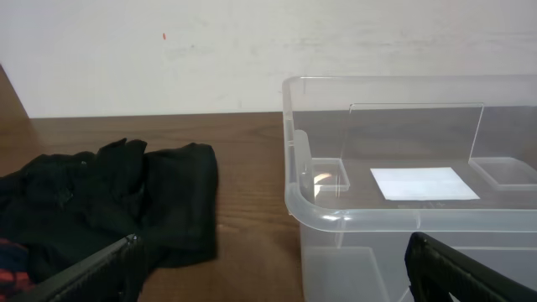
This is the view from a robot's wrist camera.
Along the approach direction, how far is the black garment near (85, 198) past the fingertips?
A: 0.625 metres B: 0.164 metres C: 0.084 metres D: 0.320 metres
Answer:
B: 0.164 metres
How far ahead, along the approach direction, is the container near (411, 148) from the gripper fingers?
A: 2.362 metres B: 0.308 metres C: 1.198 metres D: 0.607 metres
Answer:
B: 0.308 metres
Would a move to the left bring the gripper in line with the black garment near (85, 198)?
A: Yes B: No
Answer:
A: Yes
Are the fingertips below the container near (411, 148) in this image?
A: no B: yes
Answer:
B: yes
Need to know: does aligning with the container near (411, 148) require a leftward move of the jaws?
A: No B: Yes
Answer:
A: No
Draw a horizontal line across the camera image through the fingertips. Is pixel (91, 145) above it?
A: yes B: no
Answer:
A: yes
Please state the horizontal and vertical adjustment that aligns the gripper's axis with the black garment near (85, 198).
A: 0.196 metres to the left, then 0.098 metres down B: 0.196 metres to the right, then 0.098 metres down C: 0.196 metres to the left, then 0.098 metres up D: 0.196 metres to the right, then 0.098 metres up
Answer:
A: 0.196 metres to the left, then 0.098 metres down
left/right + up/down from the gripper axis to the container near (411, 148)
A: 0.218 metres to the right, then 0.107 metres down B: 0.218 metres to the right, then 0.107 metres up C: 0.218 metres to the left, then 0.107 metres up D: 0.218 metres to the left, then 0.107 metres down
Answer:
A: 0.218 metres to the right, then 0.107 metres down
